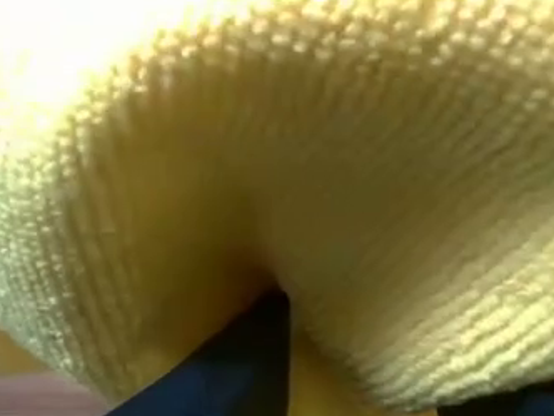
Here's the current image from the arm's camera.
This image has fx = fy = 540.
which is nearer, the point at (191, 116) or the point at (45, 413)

Should be the point at (191, 116).

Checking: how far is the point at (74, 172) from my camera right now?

That's 6.6cm.

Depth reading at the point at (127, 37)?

That's 6.4cm.

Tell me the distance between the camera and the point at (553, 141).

Somewhere near 6.0cm.

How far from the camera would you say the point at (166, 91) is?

Approximately 6.4cm.

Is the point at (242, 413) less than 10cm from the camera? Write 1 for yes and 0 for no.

1

